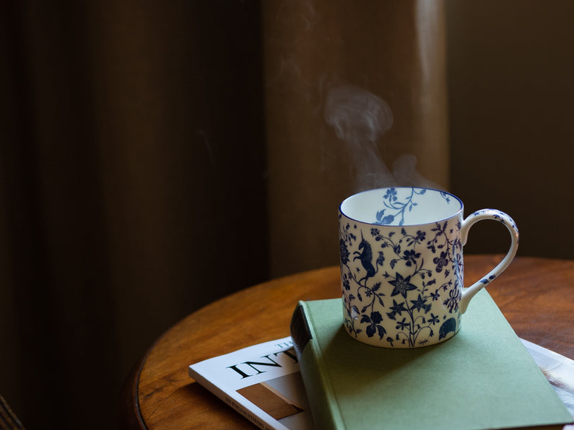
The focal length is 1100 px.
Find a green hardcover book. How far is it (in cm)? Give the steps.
Position in the image: (426, 401)
Edges: (305, 384), (570, 420)
Size in the image = √((570 − 305)² + (420 − 384)²) = 267 px
Real size ≈ 14.9 cm
Depth = focal length × real size / size in the image = 1100 × 14.9 / 267 = 61.4 cm
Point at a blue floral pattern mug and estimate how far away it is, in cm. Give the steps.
Position in the image: (407, 264)
Edges: (380, 345), (435, 189)
Size in the image = √((435 − 380)² + (345 − 189)²) = 165 px
Real size ≈ 10.2 cm
Depth = focal length × real size / size in the image = 1100 × 10.2 / 165 = 68.0 cm
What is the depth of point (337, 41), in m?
1.083
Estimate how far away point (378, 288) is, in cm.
67.2
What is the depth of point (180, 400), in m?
0.702
